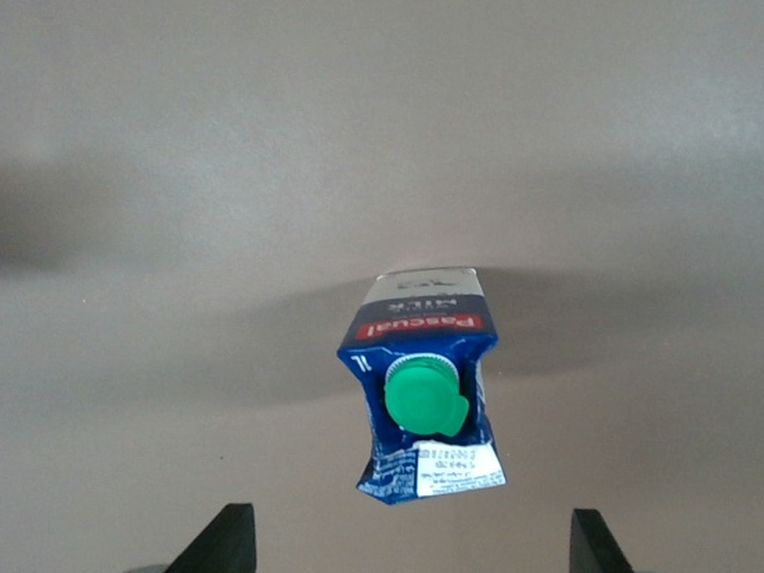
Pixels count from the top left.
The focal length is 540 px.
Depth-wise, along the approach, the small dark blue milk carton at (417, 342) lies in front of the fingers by 69 millimetres.
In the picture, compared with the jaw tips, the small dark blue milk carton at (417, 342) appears higher.
